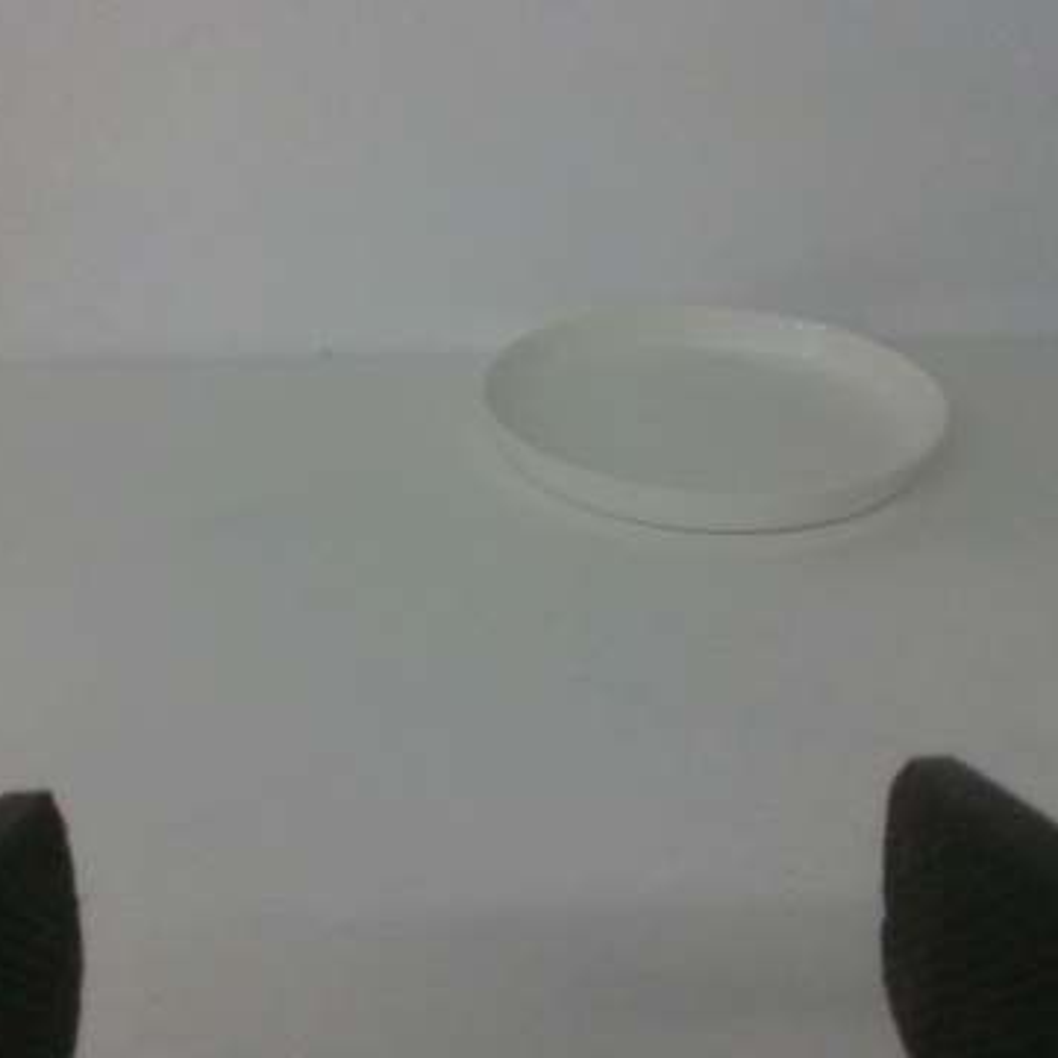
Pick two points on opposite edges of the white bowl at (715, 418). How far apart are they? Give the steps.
True size ≈ 18.0 cm
Edges: (492, 421), (947, 421)
Apparent size = 947 - 492 = 455 px
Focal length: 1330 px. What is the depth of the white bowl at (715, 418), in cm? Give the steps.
Depth = focal length * true size / apparent size = 1330 * 18.0 / 455 = 52.6 cm
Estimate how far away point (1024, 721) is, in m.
0.386
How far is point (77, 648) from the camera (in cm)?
43.2
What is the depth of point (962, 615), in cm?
43.6
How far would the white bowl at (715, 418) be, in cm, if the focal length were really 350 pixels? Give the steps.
Depth = focal length * true size / apparent size = 350 * 18.0 / 455 = 13.8 cm
